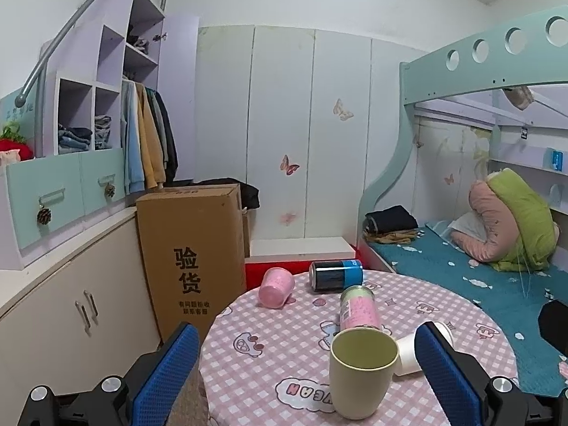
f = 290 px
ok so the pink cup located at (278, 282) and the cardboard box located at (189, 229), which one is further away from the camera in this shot the cardboard box
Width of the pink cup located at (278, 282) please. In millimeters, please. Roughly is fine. around 63 mm
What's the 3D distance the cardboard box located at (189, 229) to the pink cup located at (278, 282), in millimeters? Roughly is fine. around 721 mm
